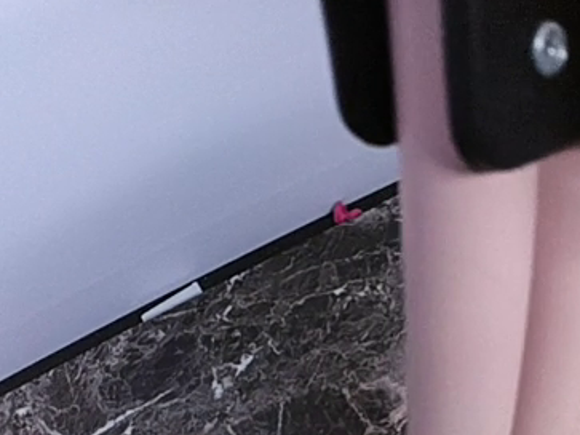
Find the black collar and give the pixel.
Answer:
(524, 21)

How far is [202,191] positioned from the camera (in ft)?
1.49

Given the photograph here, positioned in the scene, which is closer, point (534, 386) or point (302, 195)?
point (534, 386)

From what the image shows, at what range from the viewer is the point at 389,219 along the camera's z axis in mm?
484

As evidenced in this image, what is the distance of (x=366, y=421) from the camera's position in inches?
13.83

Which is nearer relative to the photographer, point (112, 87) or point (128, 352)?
point (112, 87)

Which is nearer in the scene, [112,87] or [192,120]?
[112,87]

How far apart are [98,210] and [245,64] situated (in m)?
0.16

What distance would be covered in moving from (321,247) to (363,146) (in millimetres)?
102

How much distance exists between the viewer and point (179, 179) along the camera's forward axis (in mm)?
441

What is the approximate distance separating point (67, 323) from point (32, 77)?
23.4 centimetres

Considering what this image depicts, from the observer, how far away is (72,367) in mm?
440

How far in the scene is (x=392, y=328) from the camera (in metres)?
0.40

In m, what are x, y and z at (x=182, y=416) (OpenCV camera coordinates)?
(-0.081, 0.146, 0.385)

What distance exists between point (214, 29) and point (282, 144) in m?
0.12

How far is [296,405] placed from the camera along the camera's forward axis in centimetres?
37.2

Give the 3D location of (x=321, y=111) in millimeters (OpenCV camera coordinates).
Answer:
(26, -90, 459)

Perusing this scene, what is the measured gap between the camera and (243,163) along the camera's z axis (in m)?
0.46
